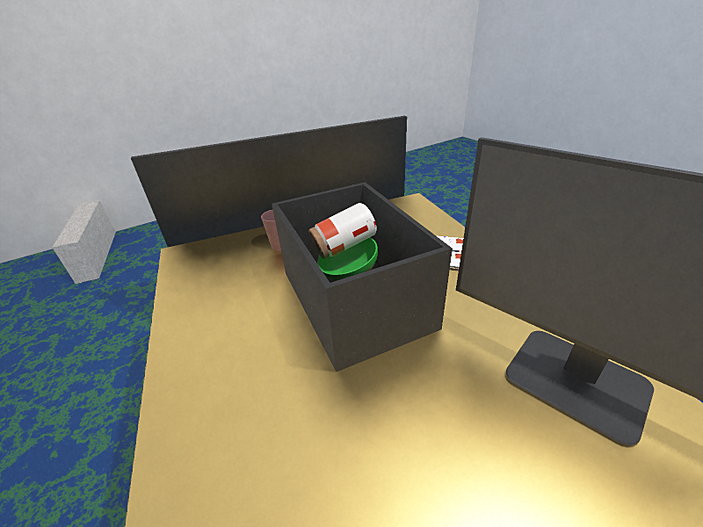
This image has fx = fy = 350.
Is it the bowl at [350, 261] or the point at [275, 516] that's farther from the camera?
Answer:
The bowl at [350, 261]
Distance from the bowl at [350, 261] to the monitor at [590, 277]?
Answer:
49.1 cm
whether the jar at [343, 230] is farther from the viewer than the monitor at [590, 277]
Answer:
Yep
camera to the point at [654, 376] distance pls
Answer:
56.9 cm
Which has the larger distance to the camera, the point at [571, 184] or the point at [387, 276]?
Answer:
The point at [387, 276]
